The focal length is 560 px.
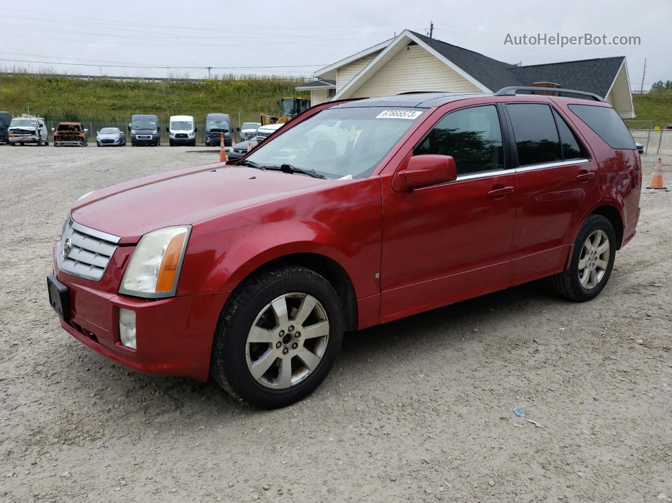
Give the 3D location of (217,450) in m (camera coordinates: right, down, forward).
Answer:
(-0.59, 0.99, 2.79)

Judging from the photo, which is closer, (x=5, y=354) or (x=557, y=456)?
(x=557, y=456)

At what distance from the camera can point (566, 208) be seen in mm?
4541

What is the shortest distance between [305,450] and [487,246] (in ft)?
6.64

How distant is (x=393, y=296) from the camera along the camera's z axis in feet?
11.7

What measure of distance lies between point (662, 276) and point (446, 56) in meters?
17.9

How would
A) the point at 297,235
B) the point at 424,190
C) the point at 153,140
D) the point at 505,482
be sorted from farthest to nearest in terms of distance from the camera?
the point at 153,140
the point at 424,190
the point at 297,235
the point at 505,482

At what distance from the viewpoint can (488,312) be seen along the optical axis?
15.7ft

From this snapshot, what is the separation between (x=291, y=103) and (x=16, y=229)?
29912 millimetres

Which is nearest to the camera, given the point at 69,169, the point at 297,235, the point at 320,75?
the point at 297,235

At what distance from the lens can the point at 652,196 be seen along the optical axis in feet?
39.3

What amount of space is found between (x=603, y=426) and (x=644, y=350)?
1267 millimetres

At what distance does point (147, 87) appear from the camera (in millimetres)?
63338

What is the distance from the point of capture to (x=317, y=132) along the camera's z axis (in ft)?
13.8

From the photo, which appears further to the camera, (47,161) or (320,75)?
(320,75)

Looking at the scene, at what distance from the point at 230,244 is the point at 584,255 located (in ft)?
11.2

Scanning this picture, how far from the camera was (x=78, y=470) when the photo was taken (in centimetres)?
260

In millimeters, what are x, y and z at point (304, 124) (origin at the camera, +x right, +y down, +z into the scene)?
(-247, -999, 4436)

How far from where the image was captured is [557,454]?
2.78 m

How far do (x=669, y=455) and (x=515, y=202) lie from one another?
6.39 feet

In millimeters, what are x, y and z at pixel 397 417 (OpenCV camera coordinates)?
(338, 916, 3092)

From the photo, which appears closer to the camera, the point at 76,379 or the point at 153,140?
the point at 76,379

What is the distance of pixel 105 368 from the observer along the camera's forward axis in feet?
11.8
